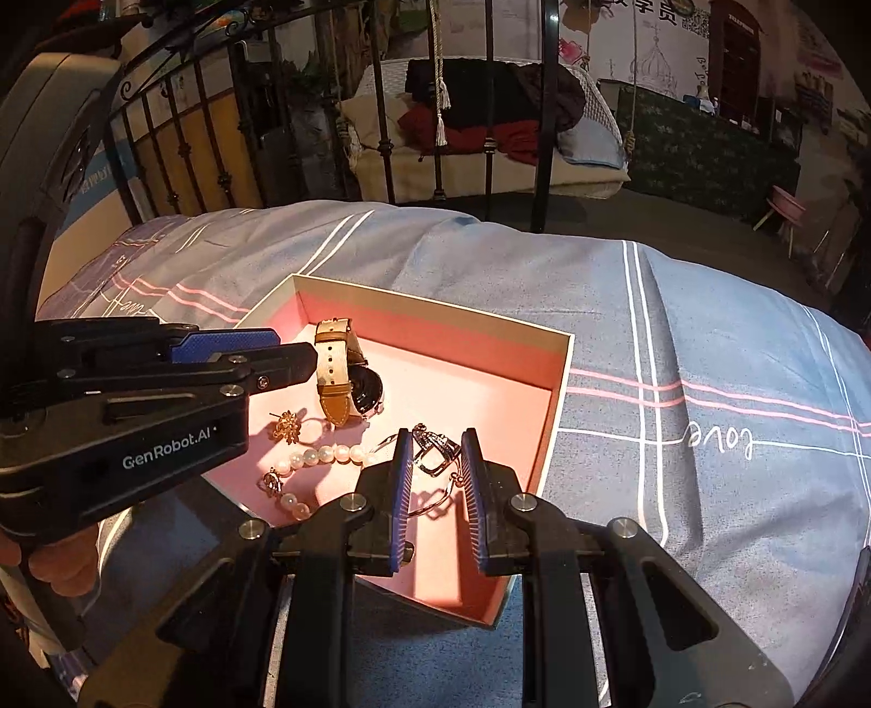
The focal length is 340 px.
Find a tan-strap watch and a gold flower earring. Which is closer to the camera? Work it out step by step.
Tan-strap watch: pixel (333, 371), depth ≈ 16.2 cm
Gold flower earring: pixel (286, 425), depth ≈ 19.0 cm
Compare the depths: 16.2 < 19.0
Answer: tan-strap watch
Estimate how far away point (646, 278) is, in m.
0.268
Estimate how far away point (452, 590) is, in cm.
13.0
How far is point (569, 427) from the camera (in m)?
0.185
